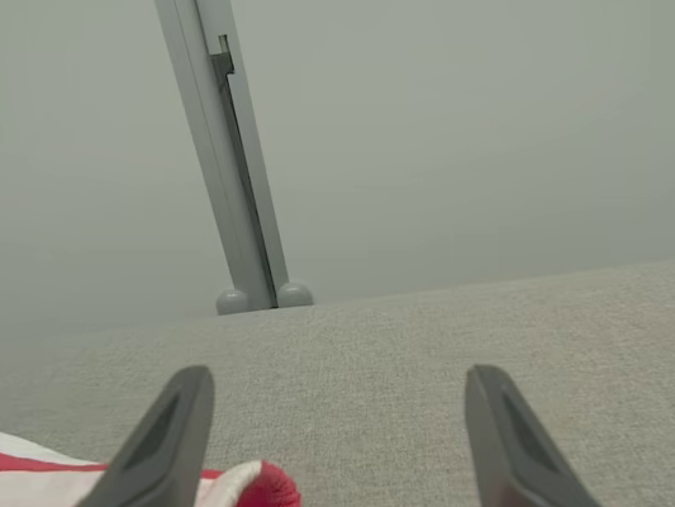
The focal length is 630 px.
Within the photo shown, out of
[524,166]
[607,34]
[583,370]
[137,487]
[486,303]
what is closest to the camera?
[137,487]

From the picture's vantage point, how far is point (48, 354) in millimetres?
372

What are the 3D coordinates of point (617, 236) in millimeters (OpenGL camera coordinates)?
(296, 17, -671)

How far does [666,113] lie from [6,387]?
2.006ft

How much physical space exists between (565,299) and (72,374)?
27.2 cm

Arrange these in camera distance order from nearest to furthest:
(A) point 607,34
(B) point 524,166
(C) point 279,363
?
(C) point 279,363
(A) point 607,34
(B) point 524,166

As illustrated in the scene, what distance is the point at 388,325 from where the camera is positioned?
0.34 metres

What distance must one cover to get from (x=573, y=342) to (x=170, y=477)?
253 mm

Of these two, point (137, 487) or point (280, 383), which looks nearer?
point (137, 487)

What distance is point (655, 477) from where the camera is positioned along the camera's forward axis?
20.3cm

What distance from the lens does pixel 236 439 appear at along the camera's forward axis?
25.1 centimetres

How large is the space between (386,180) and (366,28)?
0.15m

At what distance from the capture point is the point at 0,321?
2.469 ft

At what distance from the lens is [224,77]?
644 millimetres

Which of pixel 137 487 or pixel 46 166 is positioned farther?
pixel 46 166

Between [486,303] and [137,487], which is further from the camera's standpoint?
[486,303]

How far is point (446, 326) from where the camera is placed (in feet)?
1.07

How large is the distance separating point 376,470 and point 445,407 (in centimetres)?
4.7

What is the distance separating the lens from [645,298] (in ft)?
1.08

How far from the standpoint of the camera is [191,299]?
733mm

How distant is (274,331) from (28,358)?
6.08 inches

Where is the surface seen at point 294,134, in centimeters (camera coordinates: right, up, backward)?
(-4.5, 11.9, -65.3)

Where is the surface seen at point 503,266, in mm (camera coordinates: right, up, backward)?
(181, -15, -690)
